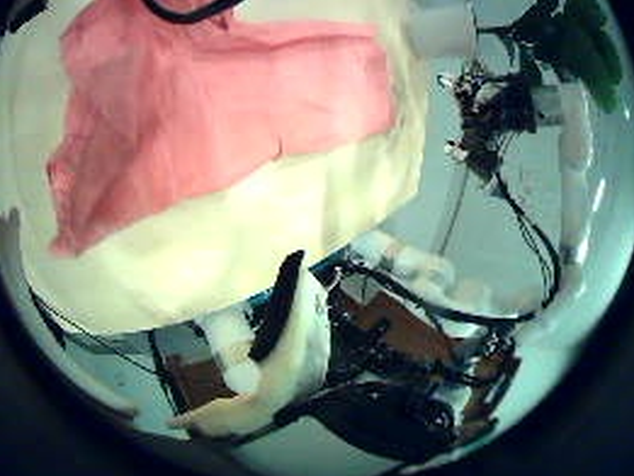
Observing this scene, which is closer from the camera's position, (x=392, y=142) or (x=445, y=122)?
(x=392, y=142)

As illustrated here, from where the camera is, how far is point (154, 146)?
13.3 cm

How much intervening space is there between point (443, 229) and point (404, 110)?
1048mm

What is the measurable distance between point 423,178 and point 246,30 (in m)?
1.276

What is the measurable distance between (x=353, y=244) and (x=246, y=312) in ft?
1.179

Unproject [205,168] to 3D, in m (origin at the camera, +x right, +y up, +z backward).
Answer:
(-0.128, 0.068, -0.179)

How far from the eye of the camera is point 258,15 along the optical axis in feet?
0.352

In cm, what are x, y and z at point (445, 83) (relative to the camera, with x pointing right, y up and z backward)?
(26.7, 26.6, -22.3)

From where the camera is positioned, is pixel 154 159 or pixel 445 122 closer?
pixel 154 159

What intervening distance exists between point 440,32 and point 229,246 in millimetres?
722

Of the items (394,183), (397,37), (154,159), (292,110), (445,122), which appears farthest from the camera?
(445,122)

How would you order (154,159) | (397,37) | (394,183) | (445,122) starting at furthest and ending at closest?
(445,122) > (394,183) > (397,37) > (154,159)

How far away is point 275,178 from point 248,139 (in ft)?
0.301

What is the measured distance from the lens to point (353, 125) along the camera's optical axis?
1.004ft

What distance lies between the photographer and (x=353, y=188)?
16.45 inches

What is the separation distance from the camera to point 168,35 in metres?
0.065

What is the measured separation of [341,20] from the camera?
0.164 m

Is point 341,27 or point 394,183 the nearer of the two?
point 341,27

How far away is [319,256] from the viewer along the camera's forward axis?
46.6 cm

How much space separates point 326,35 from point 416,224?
139.8 centimetres

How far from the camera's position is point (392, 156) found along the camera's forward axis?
47.3 centimetres

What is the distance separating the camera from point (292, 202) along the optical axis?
32.4 cm

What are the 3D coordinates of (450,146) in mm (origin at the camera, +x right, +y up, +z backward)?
(295, 165, -310)
